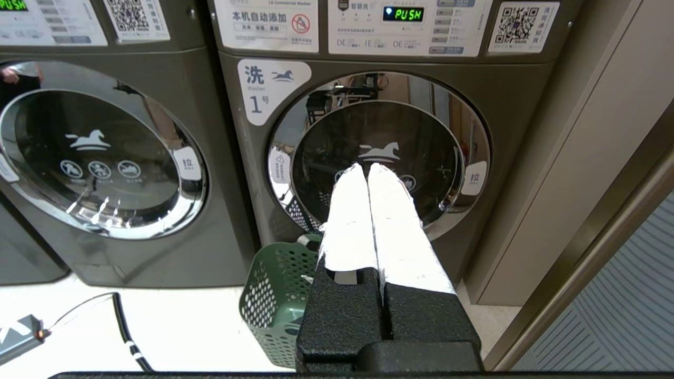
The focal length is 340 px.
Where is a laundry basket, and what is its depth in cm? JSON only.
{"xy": [272, 301], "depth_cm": 110.9}
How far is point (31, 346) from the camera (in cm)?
106.6
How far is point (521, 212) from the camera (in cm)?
89.6
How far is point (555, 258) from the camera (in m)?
1.008
